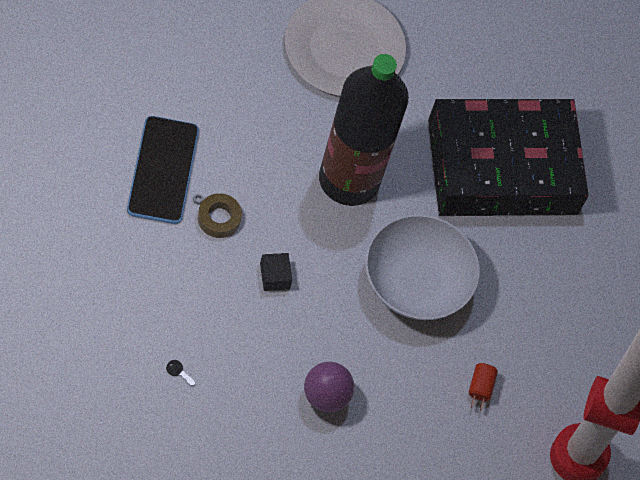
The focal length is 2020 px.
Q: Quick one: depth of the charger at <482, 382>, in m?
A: 2.70
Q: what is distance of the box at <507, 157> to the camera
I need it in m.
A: 2.82
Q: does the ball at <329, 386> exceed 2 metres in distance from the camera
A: yes
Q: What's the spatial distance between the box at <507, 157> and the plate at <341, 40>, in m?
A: 0.31
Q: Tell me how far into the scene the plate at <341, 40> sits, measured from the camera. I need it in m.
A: 2.94
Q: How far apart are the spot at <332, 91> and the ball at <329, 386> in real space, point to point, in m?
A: 0.48
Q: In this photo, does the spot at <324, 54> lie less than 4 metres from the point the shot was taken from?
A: yes
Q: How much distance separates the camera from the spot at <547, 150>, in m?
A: 2.83
